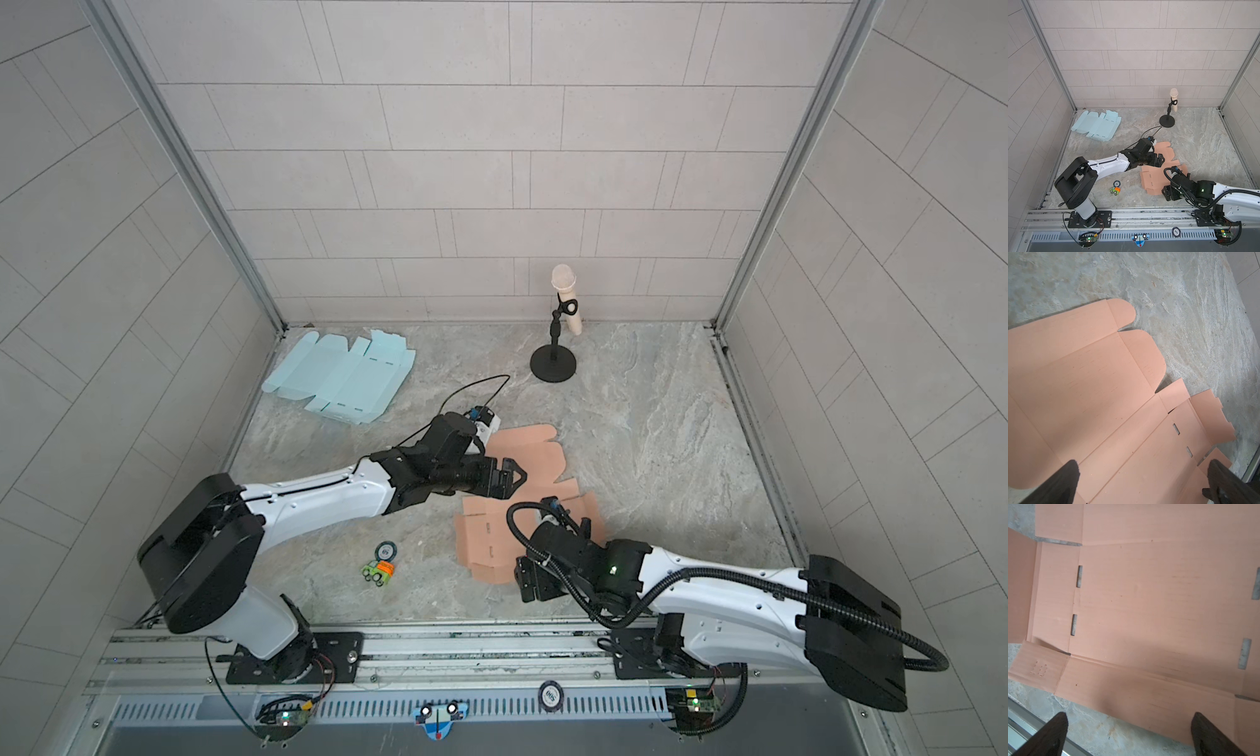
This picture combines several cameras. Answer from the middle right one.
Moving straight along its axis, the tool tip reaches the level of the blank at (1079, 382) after 9.2 centimetres.
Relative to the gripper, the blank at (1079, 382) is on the left.
